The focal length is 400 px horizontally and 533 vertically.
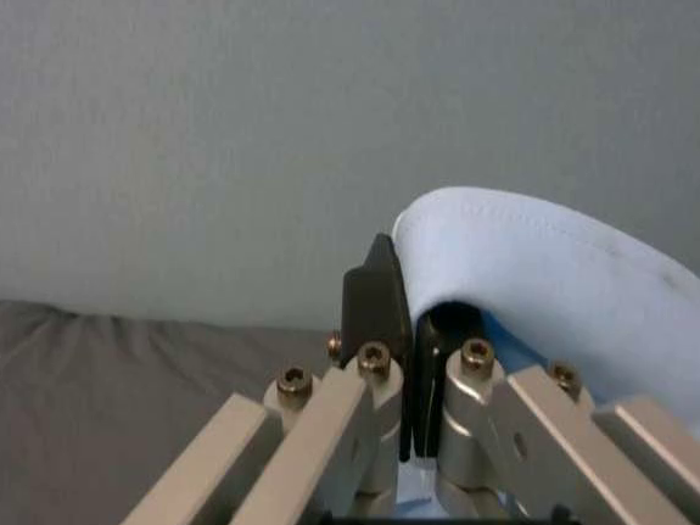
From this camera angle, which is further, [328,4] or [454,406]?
[328,4]

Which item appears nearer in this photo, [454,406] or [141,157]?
[454,406]

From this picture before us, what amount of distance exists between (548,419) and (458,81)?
30.0cm

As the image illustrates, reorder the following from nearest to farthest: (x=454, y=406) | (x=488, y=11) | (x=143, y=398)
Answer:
(x=454, y=406) → (x=488, y=11) → (x=143, y=398)

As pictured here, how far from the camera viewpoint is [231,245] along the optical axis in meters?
0.44

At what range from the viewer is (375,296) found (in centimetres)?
11.5

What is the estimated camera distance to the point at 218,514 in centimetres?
6.3

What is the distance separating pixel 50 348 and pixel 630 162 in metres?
0.62

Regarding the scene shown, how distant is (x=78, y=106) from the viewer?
373mm

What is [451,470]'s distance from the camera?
9.9 centimetres

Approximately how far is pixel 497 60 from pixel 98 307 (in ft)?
1.66

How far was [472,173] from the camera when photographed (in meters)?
0.37

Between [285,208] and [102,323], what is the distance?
0.27m

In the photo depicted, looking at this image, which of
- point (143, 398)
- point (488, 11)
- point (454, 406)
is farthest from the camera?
point (143, 398)

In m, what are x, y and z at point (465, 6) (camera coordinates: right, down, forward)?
(0.090, -0.150, 0.305)

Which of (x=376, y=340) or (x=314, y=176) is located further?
(x=314, y=176)

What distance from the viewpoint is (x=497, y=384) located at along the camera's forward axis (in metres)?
0.08

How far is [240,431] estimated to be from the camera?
0.235 feet

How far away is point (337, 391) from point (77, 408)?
0.42 metres

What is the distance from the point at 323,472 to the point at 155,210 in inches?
16.35

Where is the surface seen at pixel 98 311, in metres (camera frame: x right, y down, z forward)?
(-0.322, 0.047, 0.509)

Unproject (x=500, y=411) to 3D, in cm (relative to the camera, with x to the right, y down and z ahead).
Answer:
(3.2, 2.3, 8.2)

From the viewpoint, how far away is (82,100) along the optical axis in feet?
1.22
